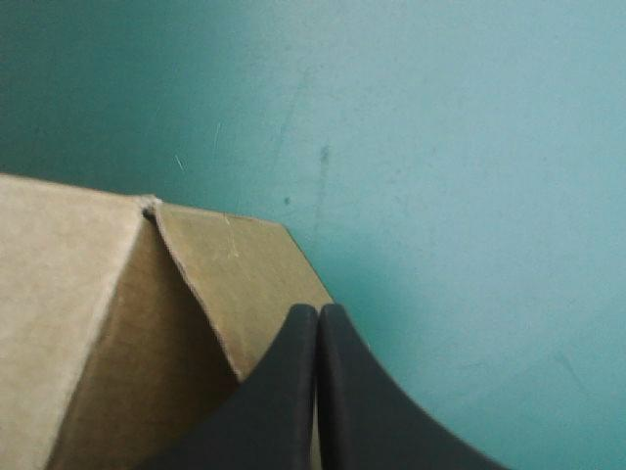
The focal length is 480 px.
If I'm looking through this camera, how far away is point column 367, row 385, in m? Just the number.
0.082

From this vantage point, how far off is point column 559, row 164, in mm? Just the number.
290

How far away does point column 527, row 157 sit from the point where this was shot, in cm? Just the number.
29.2

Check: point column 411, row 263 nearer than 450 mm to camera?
Yes.

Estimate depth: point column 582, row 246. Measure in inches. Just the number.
11.2

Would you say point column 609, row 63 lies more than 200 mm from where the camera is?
Yes.

